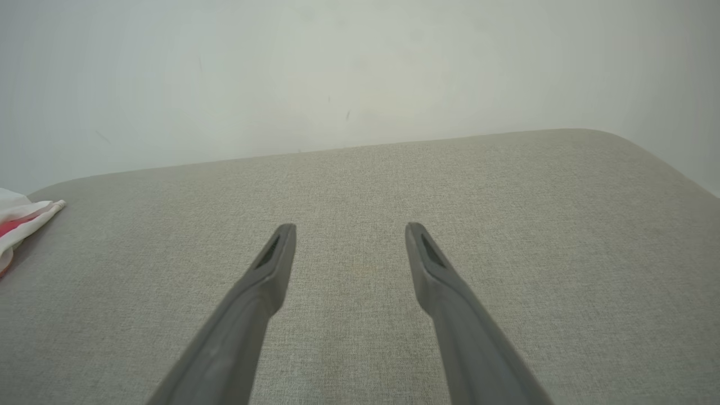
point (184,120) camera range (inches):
22.5
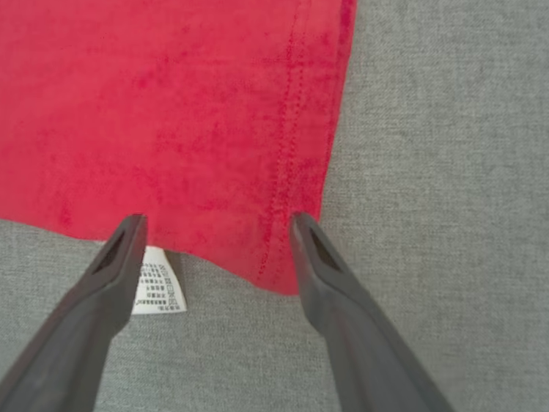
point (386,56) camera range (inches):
5.2
